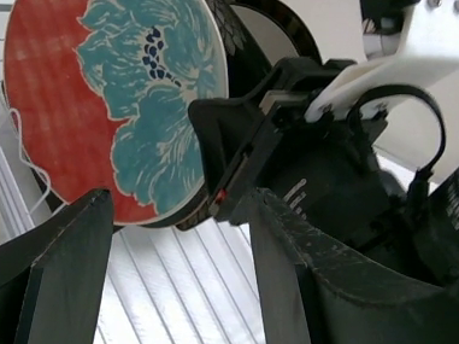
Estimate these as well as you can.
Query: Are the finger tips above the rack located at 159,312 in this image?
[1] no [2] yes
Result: 2
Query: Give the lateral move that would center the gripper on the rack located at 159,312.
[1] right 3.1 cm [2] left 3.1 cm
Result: 2
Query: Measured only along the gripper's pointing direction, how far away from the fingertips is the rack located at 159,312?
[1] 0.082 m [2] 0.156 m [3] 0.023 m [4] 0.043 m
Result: 1
